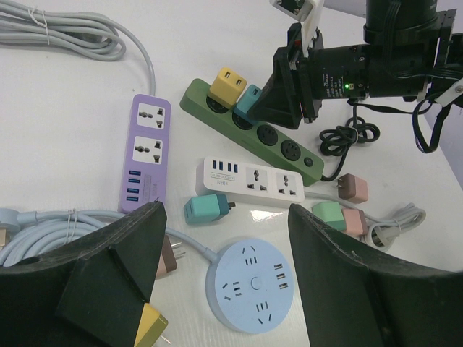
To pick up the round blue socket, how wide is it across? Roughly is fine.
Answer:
112 mm
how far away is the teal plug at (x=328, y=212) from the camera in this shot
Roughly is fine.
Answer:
434 mm
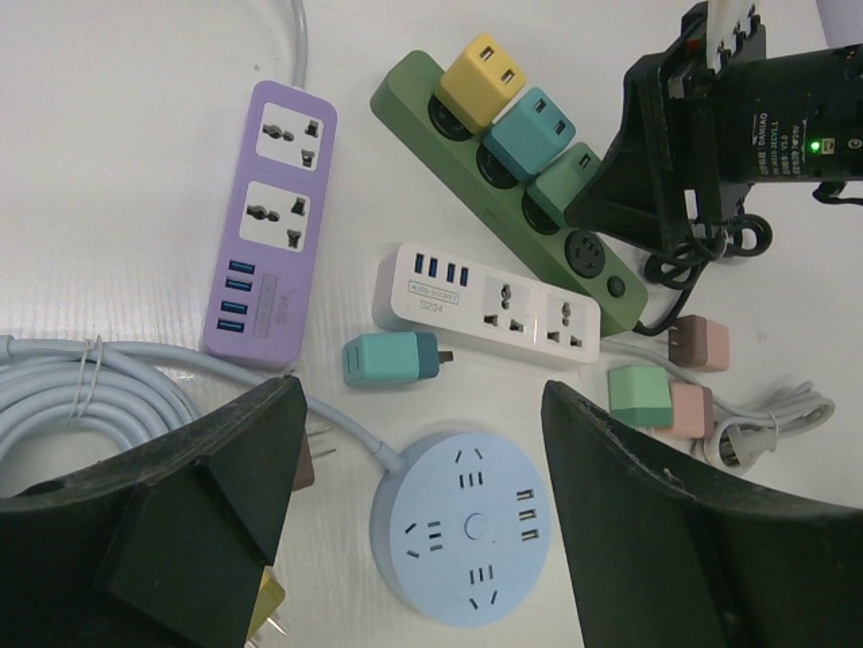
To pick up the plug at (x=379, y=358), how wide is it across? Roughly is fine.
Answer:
27 mm
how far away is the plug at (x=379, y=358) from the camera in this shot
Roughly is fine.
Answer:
284 mm
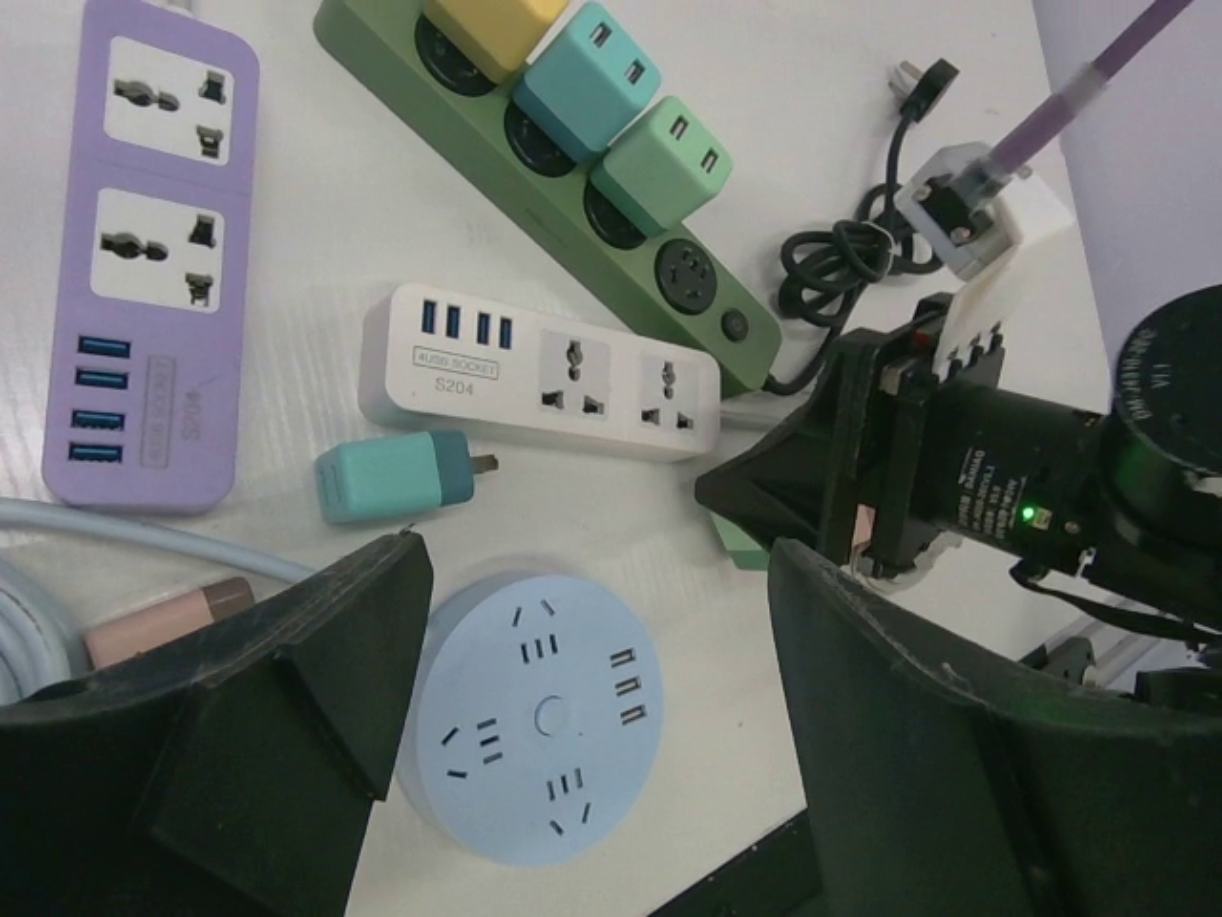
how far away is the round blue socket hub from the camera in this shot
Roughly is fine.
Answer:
279 mm
